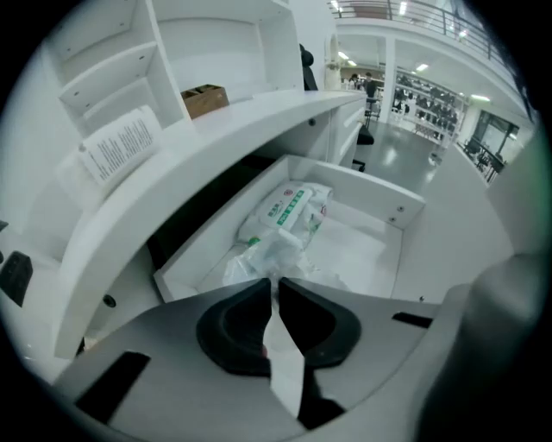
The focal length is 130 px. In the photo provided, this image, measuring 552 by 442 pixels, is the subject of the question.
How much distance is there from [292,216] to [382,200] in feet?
0.56

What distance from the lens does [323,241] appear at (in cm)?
22.3

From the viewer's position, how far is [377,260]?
185 mm

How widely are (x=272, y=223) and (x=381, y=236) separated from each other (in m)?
0.21

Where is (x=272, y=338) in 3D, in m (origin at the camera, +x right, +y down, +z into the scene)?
(-0.005, 0.167, 0.143)

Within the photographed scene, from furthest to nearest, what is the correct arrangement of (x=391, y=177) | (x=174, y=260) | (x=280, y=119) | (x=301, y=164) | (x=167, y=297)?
(x=391, y=177) → (x=301, y=164) → (x=174, y=260) → (x=167, y=297) → (x=280, y=119)

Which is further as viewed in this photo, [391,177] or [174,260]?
[391,177]

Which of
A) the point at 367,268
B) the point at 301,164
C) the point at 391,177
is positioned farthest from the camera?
the point at 391,177

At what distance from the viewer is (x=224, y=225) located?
20.5 centimetres

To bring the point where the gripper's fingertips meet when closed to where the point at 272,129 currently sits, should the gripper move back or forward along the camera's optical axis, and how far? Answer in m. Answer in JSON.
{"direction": "back", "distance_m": 0.035}

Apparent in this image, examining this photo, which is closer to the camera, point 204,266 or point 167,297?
point 167,297

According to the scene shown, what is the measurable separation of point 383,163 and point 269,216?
185.1 cm

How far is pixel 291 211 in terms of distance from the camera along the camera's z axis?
0.695 ft

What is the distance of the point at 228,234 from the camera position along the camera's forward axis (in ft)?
0.72

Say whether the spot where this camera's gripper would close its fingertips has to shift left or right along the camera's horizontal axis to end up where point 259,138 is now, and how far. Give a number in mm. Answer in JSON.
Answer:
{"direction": "left", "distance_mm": 18}

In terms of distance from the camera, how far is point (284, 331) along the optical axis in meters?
0.15

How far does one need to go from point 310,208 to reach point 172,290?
0.775 ft

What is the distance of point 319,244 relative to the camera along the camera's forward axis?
0.22 meters

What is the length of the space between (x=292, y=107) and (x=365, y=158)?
182.5cm

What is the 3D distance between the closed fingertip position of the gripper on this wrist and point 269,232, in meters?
0.10

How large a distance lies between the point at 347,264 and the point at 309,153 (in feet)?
0.76

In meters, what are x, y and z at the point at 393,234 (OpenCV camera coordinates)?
(0.233, 0.030, 0.204)

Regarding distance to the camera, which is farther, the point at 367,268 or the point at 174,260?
the point at 367,268

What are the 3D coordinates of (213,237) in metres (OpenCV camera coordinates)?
(-0.099, 0.030, 0.196)

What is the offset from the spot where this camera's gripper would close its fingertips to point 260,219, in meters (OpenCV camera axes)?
(-0.033, -0.052, 0.110)

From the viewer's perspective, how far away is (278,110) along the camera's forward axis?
74mm

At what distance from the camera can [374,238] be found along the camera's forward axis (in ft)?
0.68
